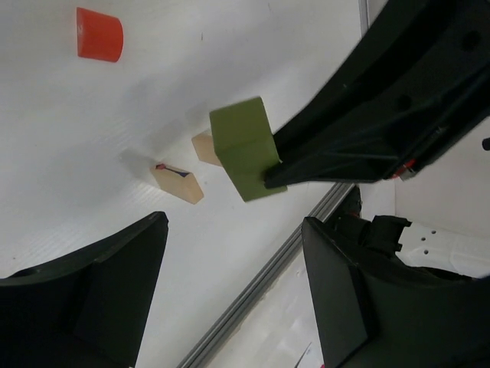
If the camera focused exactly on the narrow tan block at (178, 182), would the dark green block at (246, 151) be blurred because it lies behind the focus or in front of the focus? In front of the focus
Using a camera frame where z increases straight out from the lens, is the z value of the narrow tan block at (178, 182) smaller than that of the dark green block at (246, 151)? No
